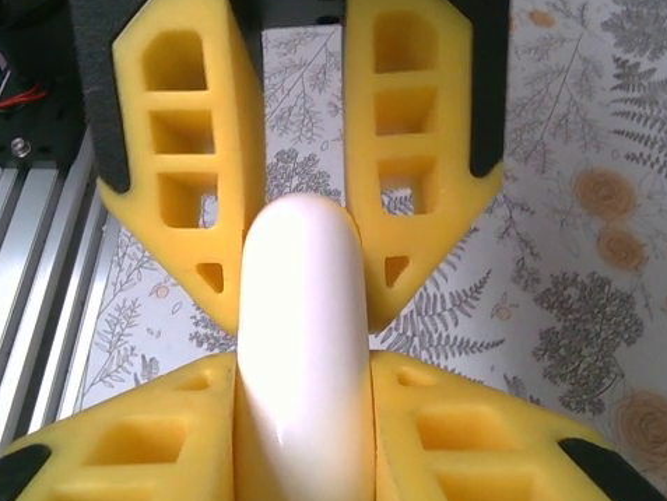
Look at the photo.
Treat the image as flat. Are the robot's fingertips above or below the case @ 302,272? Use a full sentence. In the image, the robot's fingertips are below the case @ 302,272.
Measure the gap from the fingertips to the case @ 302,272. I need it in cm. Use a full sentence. From the fingertips, the distance to the case @ 302,272 comes to 2.2 cm.
